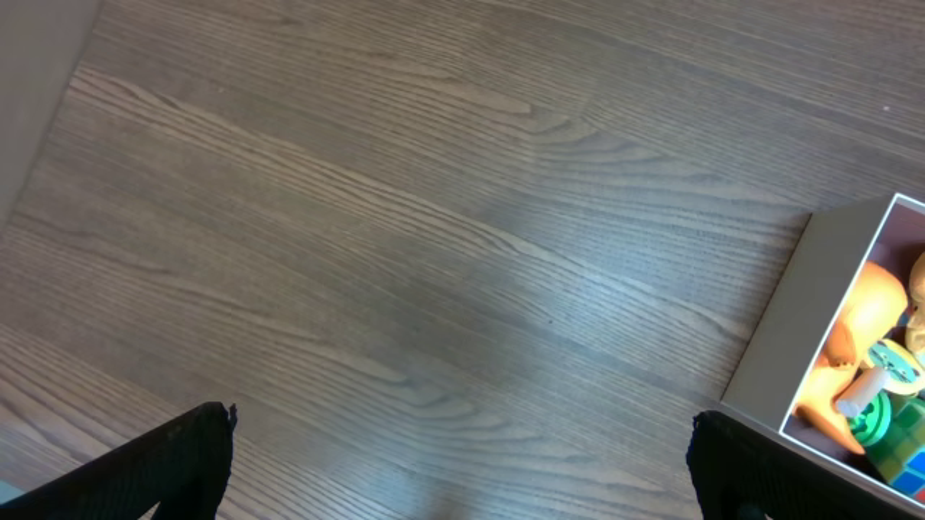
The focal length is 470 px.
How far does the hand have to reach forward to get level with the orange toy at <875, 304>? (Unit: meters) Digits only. 0.233
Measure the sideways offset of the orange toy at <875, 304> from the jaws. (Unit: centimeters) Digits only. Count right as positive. 31.2
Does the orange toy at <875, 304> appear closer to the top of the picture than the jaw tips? yes
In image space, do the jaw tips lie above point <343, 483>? yes
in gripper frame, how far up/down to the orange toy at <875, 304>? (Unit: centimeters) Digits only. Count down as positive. 11.2
